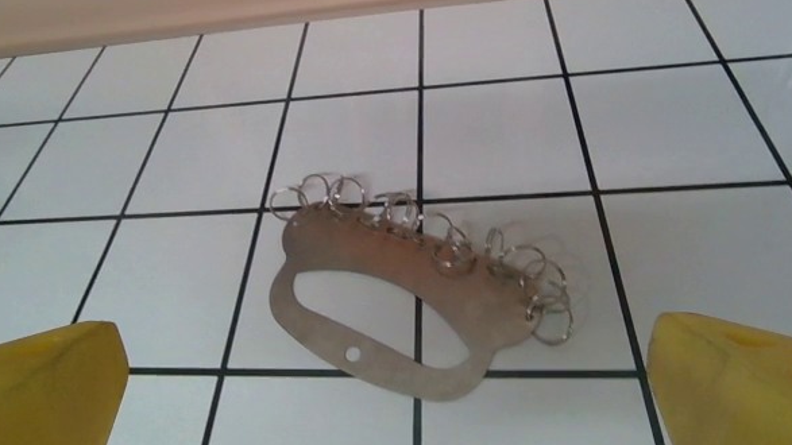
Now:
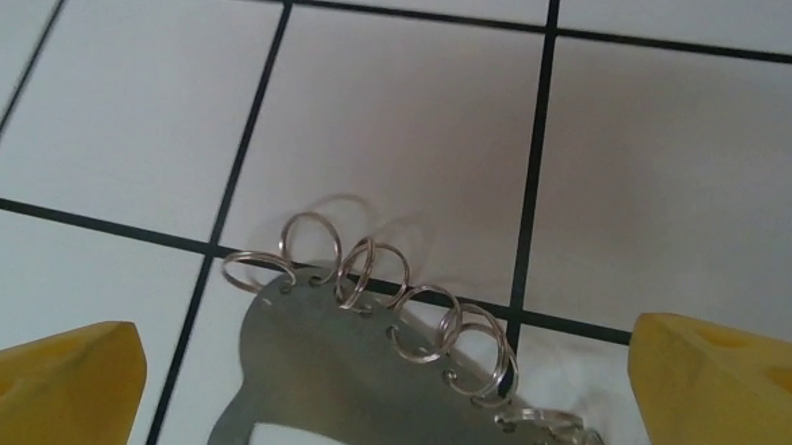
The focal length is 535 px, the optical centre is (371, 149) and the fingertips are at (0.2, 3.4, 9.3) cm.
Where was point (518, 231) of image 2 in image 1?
[417, 161]
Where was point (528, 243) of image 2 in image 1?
[423, 166]
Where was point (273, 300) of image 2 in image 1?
[298, 220]
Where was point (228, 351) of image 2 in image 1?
[277, 247]
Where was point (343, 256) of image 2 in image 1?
[331, 190]
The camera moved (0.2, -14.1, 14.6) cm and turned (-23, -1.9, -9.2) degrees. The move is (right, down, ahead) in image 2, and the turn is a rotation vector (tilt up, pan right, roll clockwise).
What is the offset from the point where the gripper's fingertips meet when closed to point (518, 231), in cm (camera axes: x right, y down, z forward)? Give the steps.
Same point in image 1: (417, 161)
Lens distortion: small
Corrected for the turn = (417, 161) rotated by (23, 1.9, 9.2) degrees = (455, -54)
Shift in y = -54 - 231 = -285 px
Pixels from centre = -54 - 149 = -203 px
Depth = (focal length × move down - pixels from centre × move ahead) / shift = (535 × (-14.1) - (-203) × 14.6) / (-285) = (-7543.5 - (-2963.8)) / (-285) = -4579.7 / (-285) = 16.1 cm
Right of the camera = (x - centre x) × depth / focal length = (518 - 371) × 16.1 / 535 = 4.4 cm
Down from the camera = (y - centre y) × depth / focal length = (231 - 149) × 16.1 / 535 = 2.5 cm
Offset = (right, down, depth) - fingertips = (4.4, 2.5, 16.1) - (0.2, 3.4, 9.3) = (4.2, -0.9, 6.8) cm
If I closed now, would that point be between the fingertips? no
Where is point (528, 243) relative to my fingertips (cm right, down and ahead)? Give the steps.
Same point in image 1: (423, 166)
Lens distortion: small
Corrected for the turn = (423, 166) rotated by (23, 1.9, 9.2) degrees = (460, -47)
Shift in y = -47 - 243 = -290 px
Pixels from centre = -47 - 149 = -196 px
Depth = (focal length × move down - pixels from centre × move ahead) / shift = (535 × (-14.1) - (-196) × 14.6) / (-290) = (-7543.5 - (-2861.6)) / (-290) = -4681.9 / (-290) = 16.1 cm
Right of the camera = (x - centre x) × depth / focal length = (528 - 371) × 16.1 / 535 = 4.7 cm
Down from the camera = (y - centre y) × depth / focal length = (243 - 149) × 16.1 / 535 = 2.8 cm
Offset = (right, down, depth) - fingertips = (4.7, 2.8, 16.1) - (0.2, 3.4, 9.3) = (4.5, -0.6, 6.8) cm
If I closed now, would that point be between the fingertips? no
